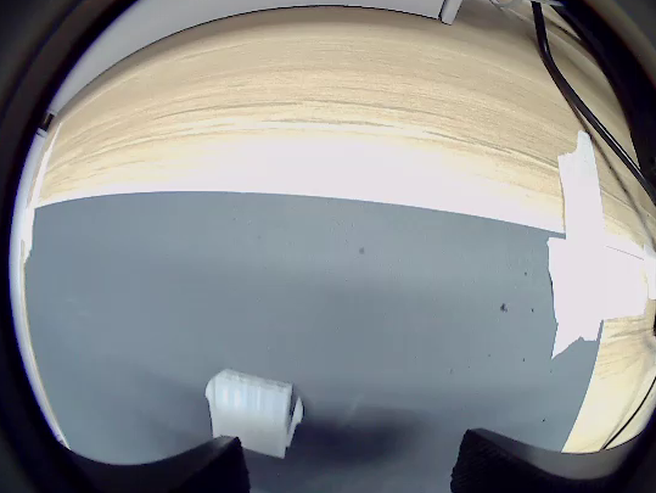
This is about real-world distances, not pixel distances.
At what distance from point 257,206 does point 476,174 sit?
7.0 cm

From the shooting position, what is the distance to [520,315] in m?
0.095

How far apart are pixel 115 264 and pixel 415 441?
5.08 inches

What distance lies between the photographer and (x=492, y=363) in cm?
9.4

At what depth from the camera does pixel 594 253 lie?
0.093m

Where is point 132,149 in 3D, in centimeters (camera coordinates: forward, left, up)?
(11.2, 8.5, 4.3)

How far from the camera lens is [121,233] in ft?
0.355

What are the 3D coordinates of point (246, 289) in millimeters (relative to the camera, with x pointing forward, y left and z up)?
(102, 25, -13)

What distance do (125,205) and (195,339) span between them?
0.061 meters

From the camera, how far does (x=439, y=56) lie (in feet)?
0.346

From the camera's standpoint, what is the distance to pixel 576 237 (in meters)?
0.095

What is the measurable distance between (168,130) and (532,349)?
0.515 ft

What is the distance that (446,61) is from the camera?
0.105m

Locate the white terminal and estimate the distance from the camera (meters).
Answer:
[252,410], 0.088 meters

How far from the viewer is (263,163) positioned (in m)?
0.106
